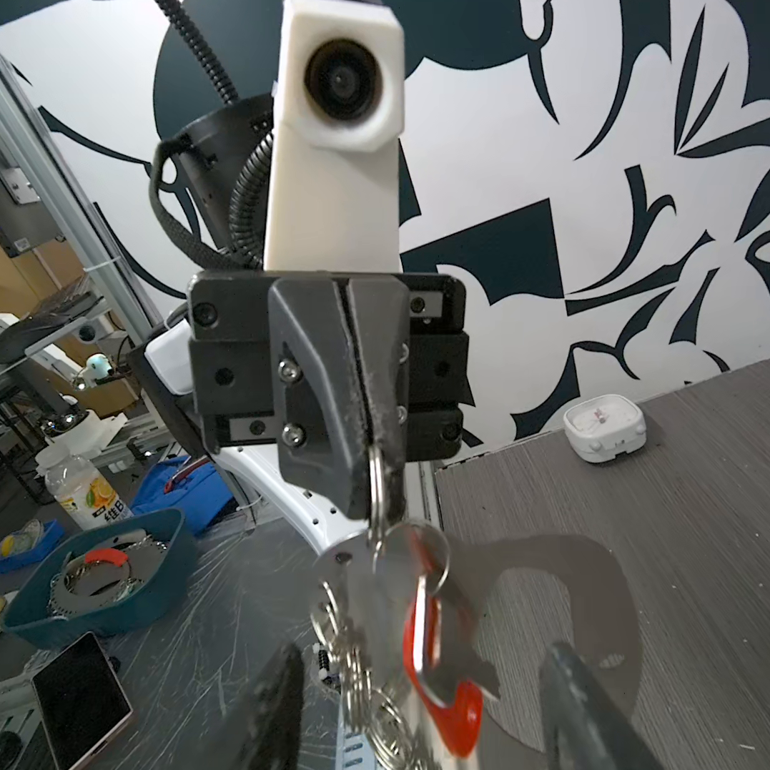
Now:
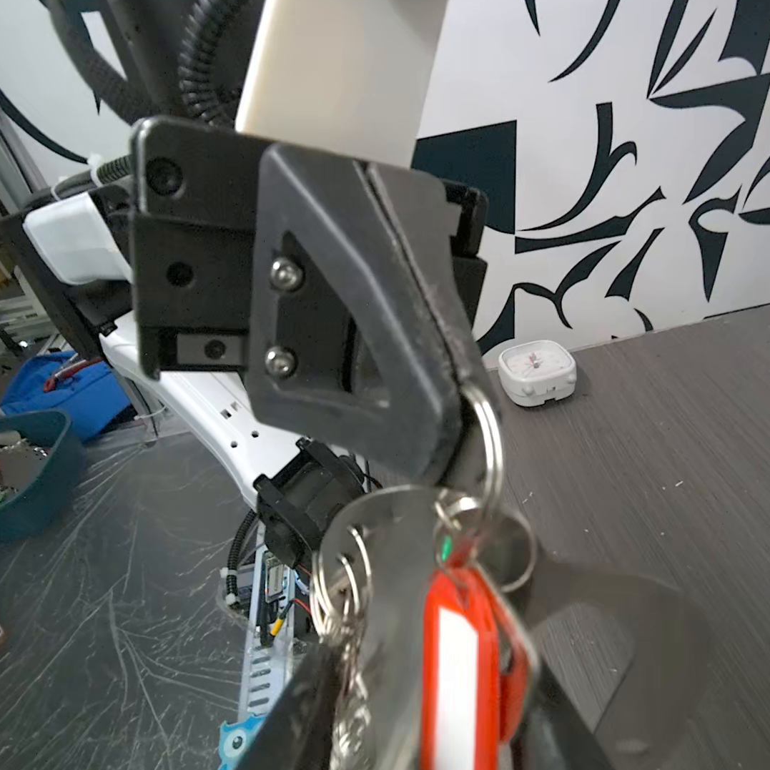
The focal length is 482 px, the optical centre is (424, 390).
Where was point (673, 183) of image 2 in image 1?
[720, 224]
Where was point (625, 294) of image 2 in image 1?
[691, 338]
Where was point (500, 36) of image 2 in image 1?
[522, 131]
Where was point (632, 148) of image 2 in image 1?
[669, 200]
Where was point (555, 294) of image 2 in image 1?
[615, 348]
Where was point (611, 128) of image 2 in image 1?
[644, 187]
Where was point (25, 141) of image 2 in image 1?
[147, 290]
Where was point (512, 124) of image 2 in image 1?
[545, 202]
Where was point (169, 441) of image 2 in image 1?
[265, 528]
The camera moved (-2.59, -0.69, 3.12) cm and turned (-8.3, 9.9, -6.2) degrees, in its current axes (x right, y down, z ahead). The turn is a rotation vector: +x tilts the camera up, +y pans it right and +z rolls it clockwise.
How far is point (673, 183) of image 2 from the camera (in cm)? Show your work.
In image 1: (720, 224)
Lens distortion: small, but non-square pixels can throw off triangulation
Depth by eye ~ 65.7 cm
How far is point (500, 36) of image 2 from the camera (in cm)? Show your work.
In image 1: (522, 131)
Lens distortion: small, but non-square pixels can throw off triangulation
Depth by eye ~ 52.1 cm
